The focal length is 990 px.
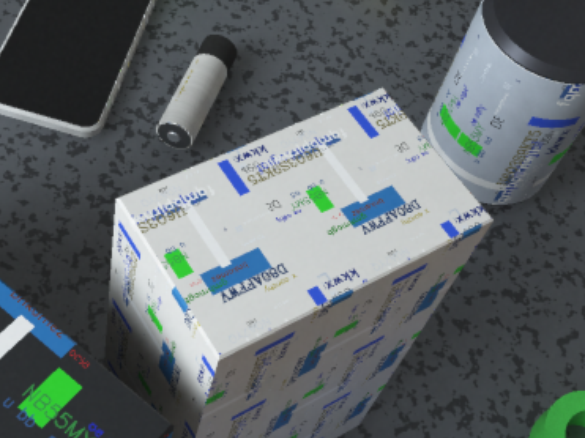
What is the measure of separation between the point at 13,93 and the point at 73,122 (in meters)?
0.04

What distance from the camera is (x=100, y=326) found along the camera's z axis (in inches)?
18.26

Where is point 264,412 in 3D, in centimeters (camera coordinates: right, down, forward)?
(-1.0, 6.7, 34.5)

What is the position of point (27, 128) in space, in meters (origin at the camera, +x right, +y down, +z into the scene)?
(-0.141, -0.048, 0.517)

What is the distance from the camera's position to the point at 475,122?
1.640ft

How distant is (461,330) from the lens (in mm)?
501

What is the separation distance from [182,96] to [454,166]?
149 millimetres

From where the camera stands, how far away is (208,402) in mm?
299

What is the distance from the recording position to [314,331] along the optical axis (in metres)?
0.30

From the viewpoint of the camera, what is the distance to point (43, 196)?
49.7 centimetres

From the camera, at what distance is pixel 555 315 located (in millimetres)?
516

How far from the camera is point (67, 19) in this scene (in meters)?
0.55
